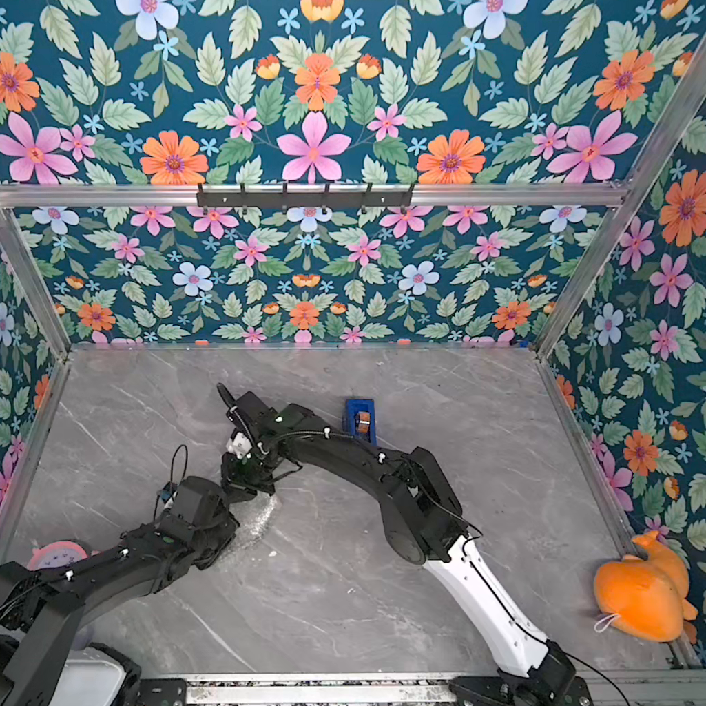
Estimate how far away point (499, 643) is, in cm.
65.8
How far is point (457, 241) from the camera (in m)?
1.048
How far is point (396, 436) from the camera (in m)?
1.069
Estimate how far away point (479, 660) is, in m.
0.796
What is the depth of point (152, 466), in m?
1.024
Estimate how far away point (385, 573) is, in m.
0.886
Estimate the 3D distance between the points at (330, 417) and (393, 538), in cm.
47.1
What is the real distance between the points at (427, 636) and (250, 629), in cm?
28.8
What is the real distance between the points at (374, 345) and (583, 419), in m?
0.498
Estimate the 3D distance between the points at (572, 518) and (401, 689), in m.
0.465
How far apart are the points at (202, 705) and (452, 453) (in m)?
0.649
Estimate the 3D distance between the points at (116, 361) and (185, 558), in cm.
66.1
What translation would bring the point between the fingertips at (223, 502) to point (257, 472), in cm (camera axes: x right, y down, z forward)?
6.8, -7.1, -9.1
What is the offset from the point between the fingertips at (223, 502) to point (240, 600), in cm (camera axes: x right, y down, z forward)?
3.9, 14.5, -10.1
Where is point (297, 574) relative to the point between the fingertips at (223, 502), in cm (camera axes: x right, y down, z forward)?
13.7, 10.9, -7.7
